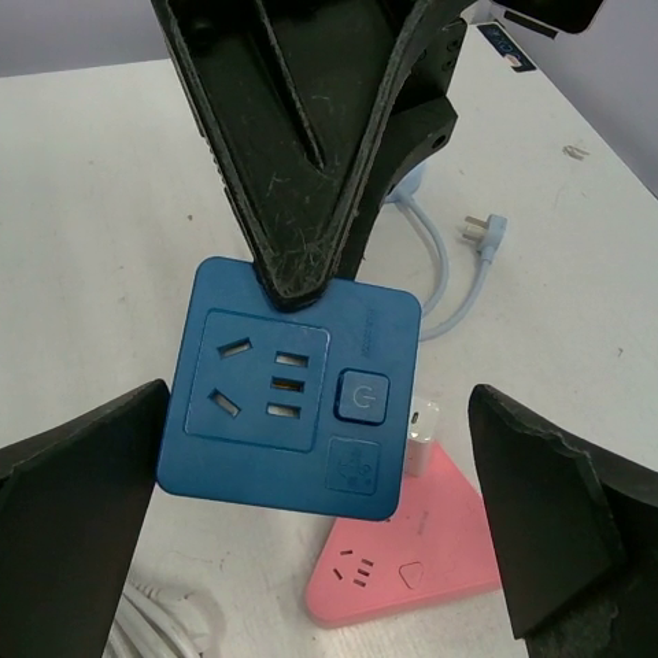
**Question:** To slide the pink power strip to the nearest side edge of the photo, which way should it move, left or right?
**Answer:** right

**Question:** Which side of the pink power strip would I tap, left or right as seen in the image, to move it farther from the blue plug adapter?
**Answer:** left

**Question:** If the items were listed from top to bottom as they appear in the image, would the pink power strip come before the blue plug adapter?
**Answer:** no

